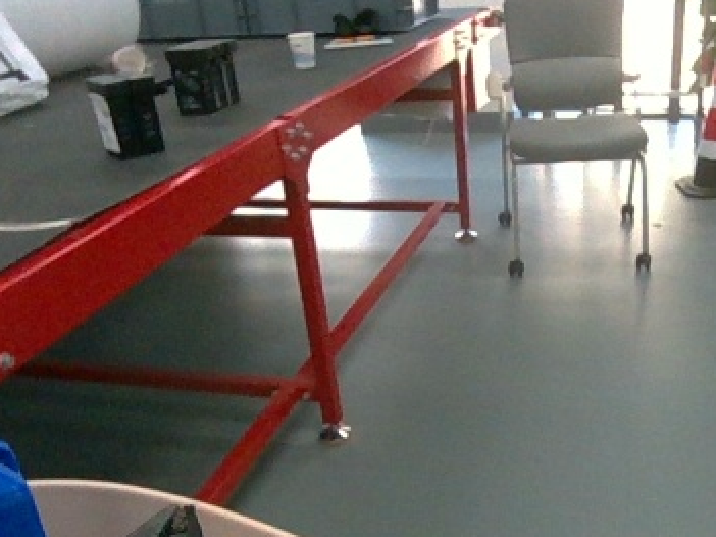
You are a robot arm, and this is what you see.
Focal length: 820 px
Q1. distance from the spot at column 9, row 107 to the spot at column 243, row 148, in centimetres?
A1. Looks like 73.3 cm.

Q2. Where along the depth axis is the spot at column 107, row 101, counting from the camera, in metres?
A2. Estimated at 1.457 m.

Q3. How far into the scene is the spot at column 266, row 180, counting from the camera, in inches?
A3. It's about 62.5 in away.

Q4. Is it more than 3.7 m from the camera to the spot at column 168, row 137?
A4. No

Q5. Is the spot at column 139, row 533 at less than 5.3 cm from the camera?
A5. No

